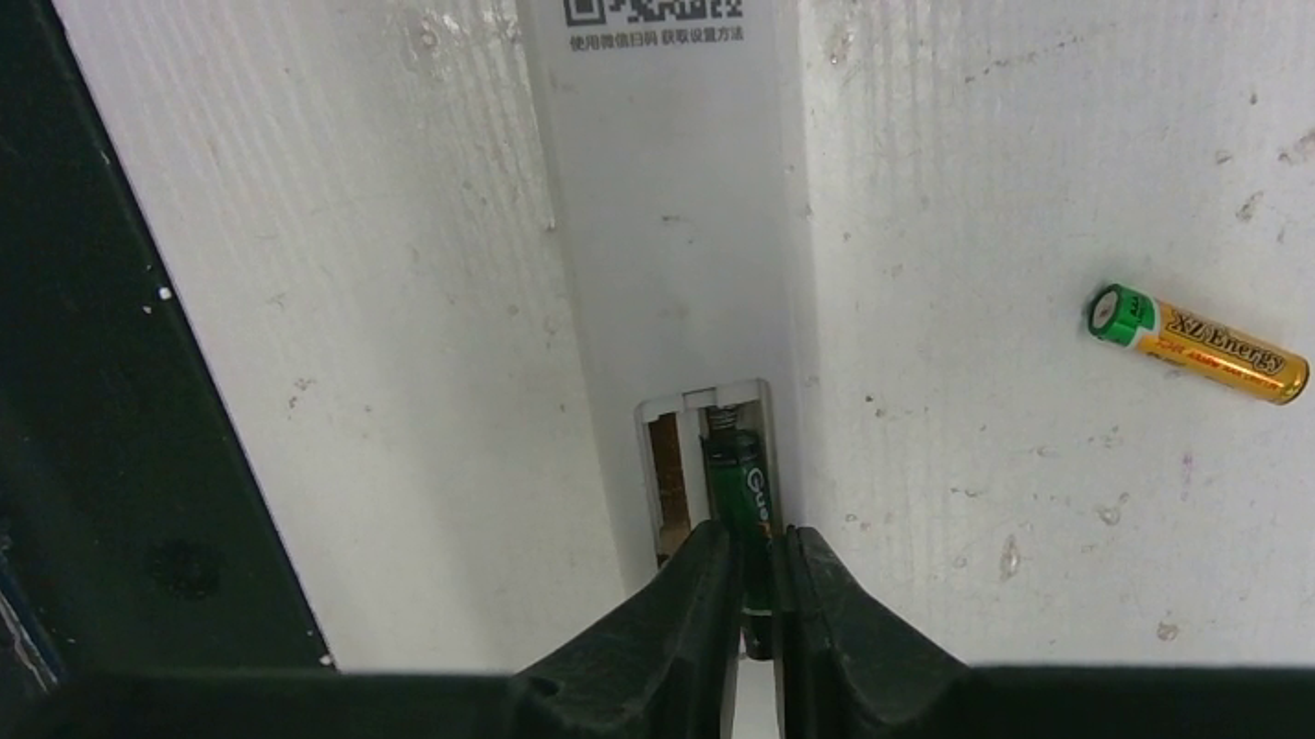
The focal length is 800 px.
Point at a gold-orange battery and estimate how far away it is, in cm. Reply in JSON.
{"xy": [1131, 321], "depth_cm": 14.5}
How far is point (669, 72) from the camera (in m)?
0.116
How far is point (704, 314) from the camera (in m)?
0.132
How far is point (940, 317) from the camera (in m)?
0.154
